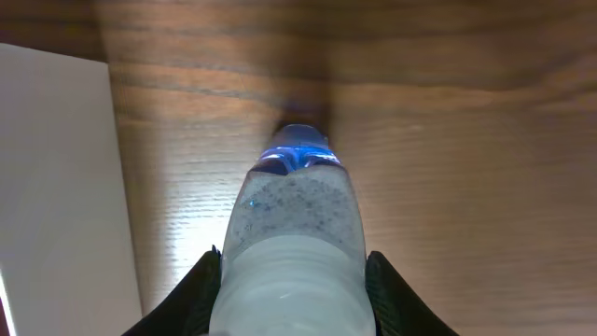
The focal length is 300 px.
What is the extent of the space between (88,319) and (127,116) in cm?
11.6

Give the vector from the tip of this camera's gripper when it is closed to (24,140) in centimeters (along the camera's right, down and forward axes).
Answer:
(-10.8, -4.5, 2.5)

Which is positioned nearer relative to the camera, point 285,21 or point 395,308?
point 395,308

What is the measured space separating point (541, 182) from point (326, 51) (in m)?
0.18

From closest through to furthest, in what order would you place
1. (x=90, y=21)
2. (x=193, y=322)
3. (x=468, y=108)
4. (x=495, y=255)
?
1. (x=193, y=322)
2. (x=90, y=21)
3. (x=468, y=108)
4. (x=495, y=255)

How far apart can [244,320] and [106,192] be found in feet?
0.49

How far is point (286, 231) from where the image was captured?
0.08 m

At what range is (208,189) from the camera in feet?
0.65

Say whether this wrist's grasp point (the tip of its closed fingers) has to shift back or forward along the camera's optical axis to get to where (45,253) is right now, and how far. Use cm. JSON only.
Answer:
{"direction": "forward", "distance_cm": 3.4}

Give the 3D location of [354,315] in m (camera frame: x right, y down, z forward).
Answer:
(0.014, 0.036, 0.073)

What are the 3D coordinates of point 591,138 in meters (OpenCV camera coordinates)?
(0.202, -0.019, 0.205)

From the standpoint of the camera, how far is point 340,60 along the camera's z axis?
186 mm

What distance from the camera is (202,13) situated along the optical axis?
176 millimetres

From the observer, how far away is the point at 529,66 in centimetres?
19.2

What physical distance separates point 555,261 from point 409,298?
0.775 feet

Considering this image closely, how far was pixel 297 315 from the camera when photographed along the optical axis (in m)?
0.07

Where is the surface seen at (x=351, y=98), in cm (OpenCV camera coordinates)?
(3.5, -4.3, 19.1)

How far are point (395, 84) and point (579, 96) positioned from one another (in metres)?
0.12

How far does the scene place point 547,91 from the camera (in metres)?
0.20

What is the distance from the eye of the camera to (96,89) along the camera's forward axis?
0.17 meters

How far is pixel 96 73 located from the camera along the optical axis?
0.17 metres

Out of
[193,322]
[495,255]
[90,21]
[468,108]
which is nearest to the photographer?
[193,322]

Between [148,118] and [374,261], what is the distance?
0.532 feet

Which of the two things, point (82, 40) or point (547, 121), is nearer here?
point (82, 40)

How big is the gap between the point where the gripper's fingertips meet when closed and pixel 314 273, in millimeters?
22

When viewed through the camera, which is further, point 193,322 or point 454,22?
point 454,22

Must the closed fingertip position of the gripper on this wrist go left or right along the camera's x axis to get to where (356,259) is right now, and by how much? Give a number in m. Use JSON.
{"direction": "right", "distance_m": 0.017}
